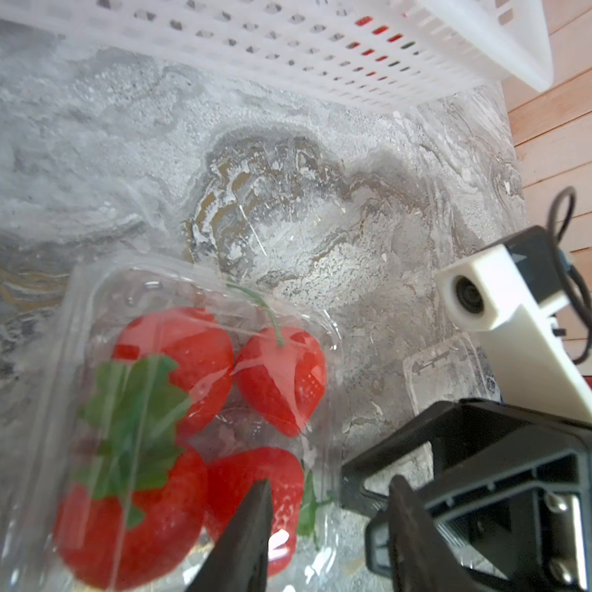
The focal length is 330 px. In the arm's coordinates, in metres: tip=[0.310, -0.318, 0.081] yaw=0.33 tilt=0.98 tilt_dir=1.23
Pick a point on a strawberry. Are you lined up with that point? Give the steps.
Strawberry: pixel (286, 475)
Where the gripper would land if lowered vertically: (225, 457)
Error right in the image ≈ 0.007 m
Error up in the image ≈ -0.002 m
Image right, in the arm's axes = (cos(yaw), sin(yaw)) = (cos(0.33), sin(0.33)) = (0.946, 0.324)
Image up, in the arm's axes = (-sin(yaw), cos(yaw)) = (-0.324, 0.946)
Move = error right × image right + error up × image up = 0.007 × (0.946, 0.324) + (-0.002) × (-0.324, 0.946) = (0.007, 0.000) m
New position = tip + move = (0.310, -0.318) + (0.007, 0.000) = (0.317, -0.318) m
Distance to move = √(0.007² + 0.000²) = 0.007 m
Lined up (within 0.02 m)? 0.007 < 0.02, so yes
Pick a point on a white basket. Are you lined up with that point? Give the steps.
White basket: pixel (388, 54)
Where the gripper would land if lowered vertically: (225, 457)
Error right in the image ≈ 0.034 m
Error up in the image ≈ 0.166 m
Image right, in the arm's axes = (cos(yaw), sin(yaw)) = (cos(0.33), sin(0.33)) = (0.946, 0.324)
Image up, in the arm's axes = (-sin(yaw), cos(yaw)) = (-0.324, 0.946)
Move = error right × image right + error up × image up = 0.034 × (0.946, 0.324) + 0.166 × (-0.324, 0.946) = (-0.022, 0.168) m
New position = tip + move = (0.310, -0.318) + (-0.022, 0.168) = (0.288, -0.150) m
Distance to move = √((-0.022)² + 0.168²) = 0.169 m
Lined up (within 0.02 m)? 0.169 ≥ 0.02, so no
